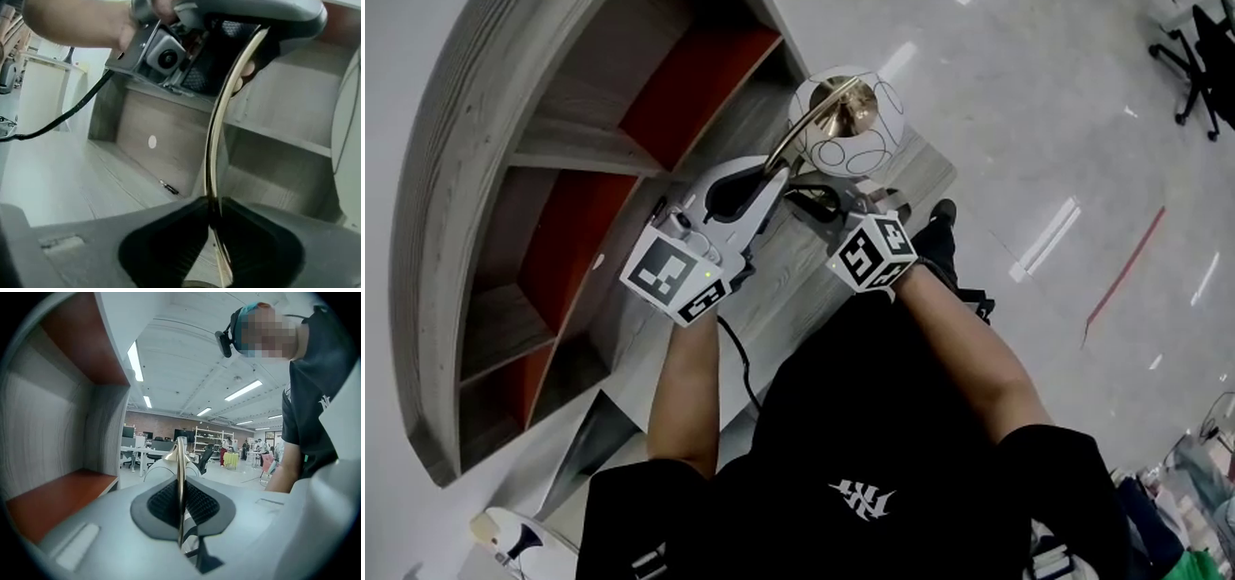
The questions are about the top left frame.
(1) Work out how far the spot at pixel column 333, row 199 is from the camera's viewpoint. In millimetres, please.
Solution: 189
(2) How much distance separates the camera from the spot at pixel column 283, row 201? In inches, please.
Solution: 10.5
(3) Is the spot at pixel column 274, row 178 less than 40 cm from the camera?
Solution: Yes
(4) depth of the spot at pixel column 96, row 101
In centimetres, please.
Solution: 62.9
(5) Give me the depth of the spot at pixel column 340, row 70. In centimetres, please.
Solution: 16.5
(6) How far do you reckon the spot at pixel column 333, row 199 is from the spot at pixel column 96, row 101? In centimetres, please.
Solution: 89.5
